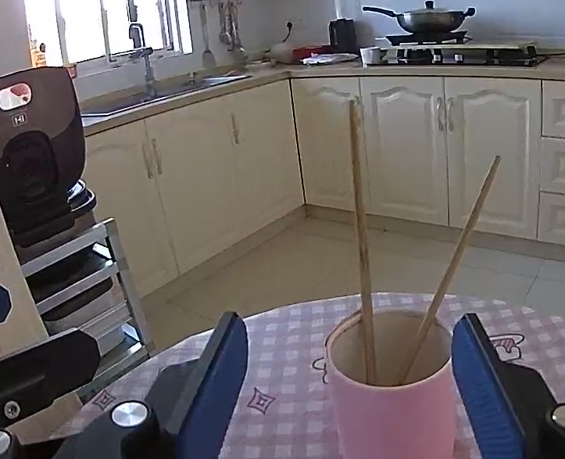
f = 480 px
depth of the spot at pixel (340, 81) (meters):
2.1
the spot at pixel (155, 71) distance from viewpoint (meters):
2.3
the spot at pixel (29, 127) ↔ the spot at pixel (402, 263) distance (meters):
1.5
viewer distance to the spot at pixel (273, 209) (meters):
2.4
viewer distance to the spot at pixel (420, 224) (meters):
2.1
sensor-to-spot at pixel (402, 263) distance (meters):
2.0
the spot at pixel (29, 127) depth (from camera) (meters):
0.8
